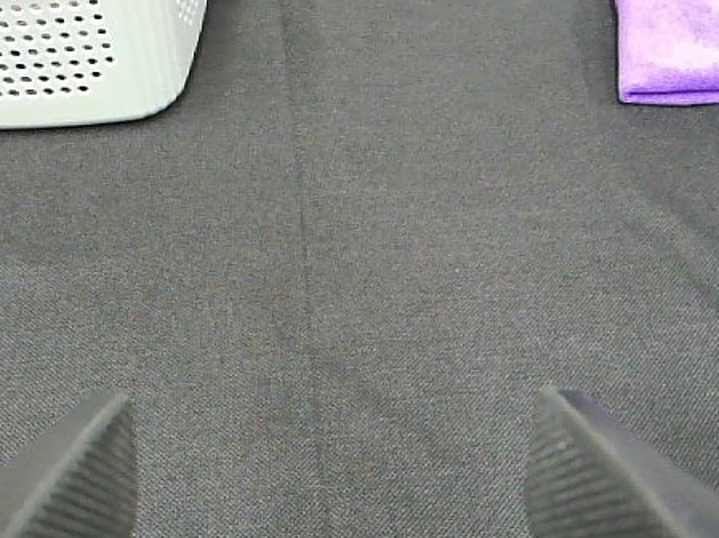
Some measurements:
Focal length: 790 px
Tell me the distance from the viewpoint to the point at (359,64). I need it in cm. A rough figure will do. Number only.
53
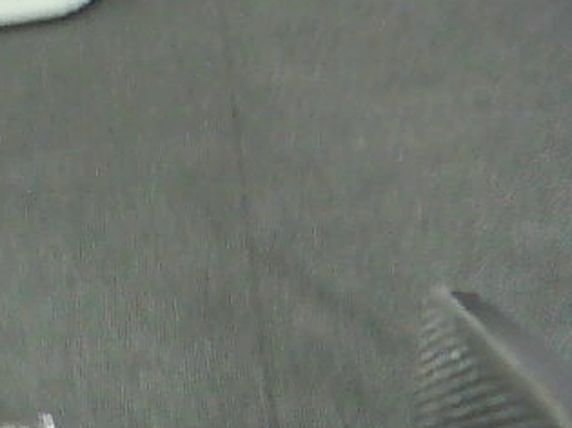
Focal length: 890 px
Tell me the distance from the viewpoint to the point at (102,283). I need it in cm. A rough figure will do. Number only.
42
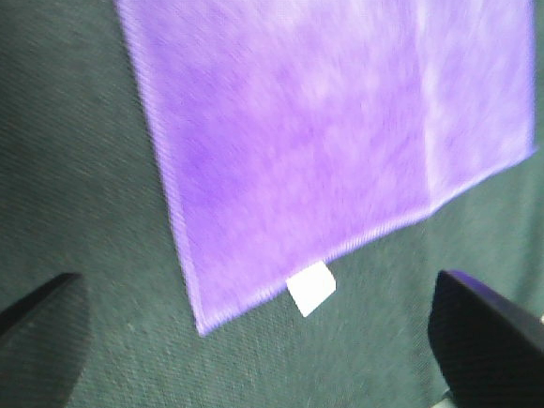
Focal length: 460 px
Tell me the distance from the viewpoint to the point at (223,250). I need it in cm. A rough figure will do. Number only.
21
